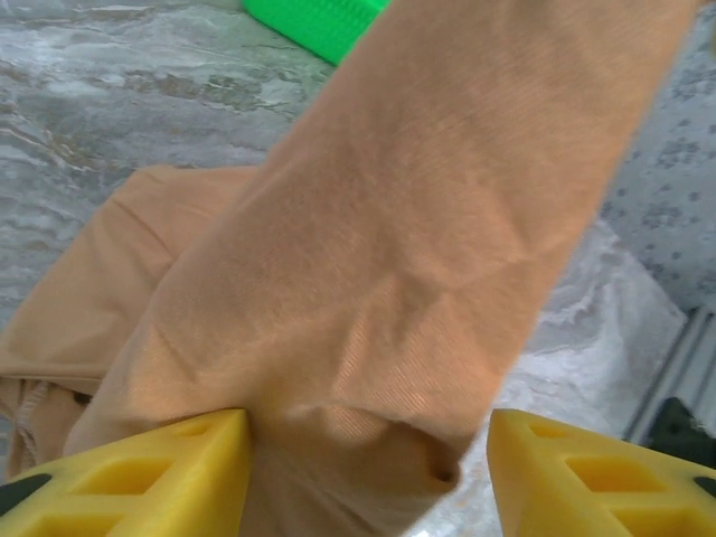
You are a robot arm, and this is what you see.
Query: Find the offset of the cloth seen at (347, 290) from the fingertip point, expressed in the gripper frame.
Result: 0.4 cm left, 3.6 cm up, 0.2 cm back.
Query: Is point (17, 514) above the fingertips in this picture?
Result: No.
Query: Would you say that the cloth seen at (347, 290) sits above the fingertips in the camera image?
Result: Yes.
